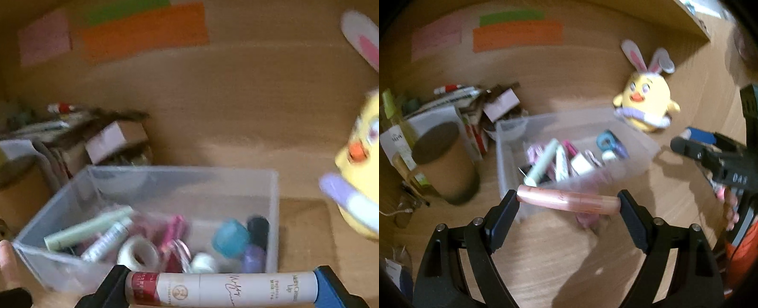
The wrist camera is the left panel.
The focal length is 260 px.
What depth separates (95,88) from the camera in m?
0.433

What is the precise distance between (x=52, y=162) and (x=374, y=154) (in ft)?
1.376

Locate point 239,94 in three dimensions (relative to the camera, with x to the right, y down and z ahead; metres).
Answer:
(0.068, -0.086, 0.368)

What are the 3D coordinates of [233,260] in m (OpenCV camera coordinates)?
(0.046, 0.113, 0.261)

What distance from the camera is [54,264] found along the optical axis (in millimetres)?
216

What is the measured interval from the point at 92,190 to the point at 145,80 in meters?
0.184

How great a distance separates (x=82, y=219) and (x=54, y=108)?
24.6 centimetres

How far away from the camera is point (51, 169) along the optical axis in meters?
0.363

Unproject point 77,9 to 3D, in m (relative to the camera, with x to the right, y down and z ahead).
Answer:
(-0.195, -0.254, 0.376)

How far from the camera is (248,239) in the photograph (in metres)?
0.257

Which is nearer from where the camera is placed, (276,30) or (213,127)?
(276,30)

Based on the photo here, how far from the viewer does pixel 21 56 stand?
1.459ft

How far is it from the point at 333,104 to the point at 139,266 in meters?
0.321

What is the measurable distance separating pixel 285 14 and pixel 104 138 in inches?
11.97

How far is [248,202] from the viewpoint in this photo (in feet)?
1.007

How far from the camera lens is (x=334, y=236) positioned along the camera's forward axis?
0.270 meters

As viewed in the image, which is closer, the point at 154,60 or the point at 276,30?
the point at 276,30

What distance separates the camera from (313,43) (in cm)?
30.2

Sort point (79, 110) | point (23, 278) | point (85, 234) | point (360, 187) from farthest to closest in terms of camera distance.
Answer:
1. point (79, 110)
2. point (23, 278)
3. point (85, 234)
4. point (360, 187)

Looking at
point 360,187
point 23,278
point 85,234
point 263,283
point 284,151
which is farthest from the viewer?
point 284,151

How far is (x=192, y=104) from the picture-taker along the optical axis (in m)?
0.396

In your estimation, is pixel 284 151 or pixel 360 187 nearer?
pixel 360 187

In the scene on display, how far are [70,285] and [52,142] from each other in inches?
8.34
